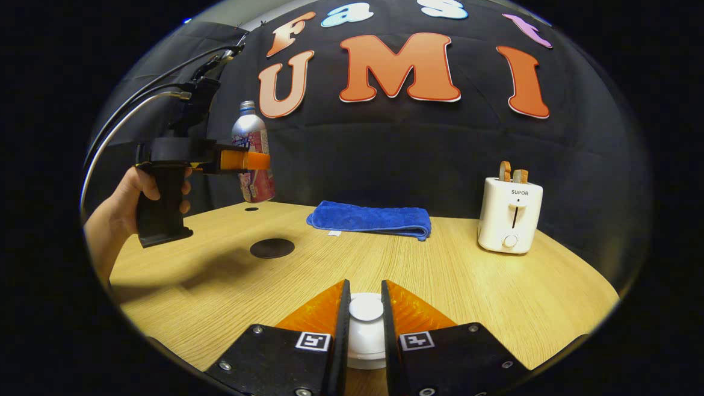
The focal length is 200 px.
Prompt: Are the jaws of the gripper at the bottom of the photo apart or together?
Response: Apart

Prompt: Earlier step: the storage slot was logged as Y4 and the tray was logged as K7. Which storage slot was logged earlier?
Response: The storage slot was logged as Y4.

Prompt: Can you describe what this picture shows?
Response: A wide view of a wooden table with a toaster and a folded blue towel on it, a hand-held gripper holding a bottle on the left, and large colourful letters on a black backdrop.

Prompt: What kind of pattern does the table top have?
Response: Wood grain

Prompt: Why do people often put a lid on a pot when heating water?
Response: A lid keeps the heat in, so the water boils sooner.

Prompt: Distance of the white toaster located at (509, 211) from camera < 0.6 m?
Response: Yep.

